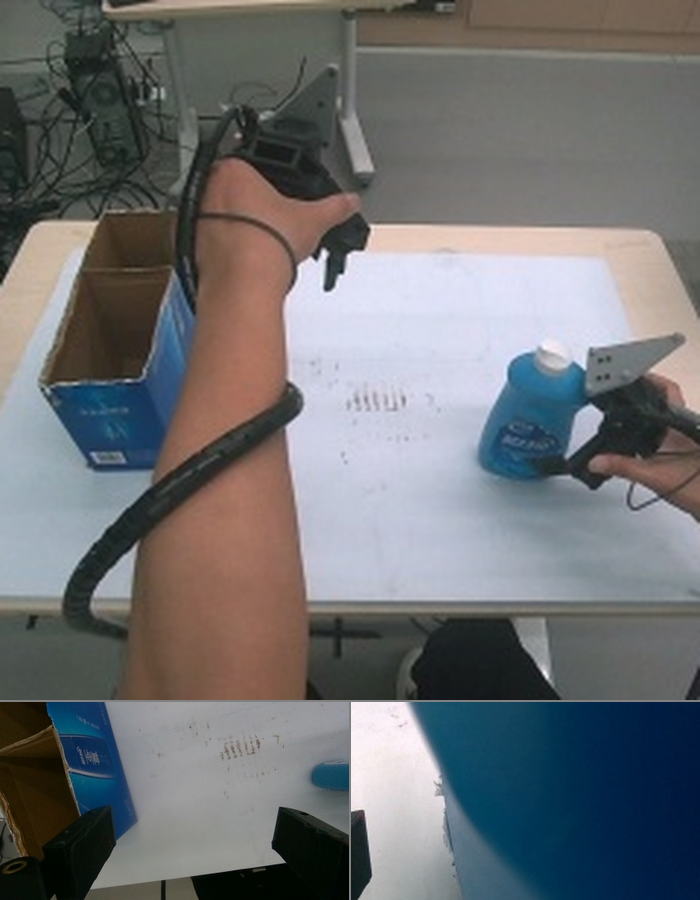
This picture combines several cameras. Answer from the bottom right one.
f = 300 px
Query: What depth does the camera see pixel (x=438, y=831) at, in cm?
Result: 17.8 cm
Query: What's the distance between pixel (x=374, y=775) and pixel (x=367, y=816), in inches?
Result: 1.3 in
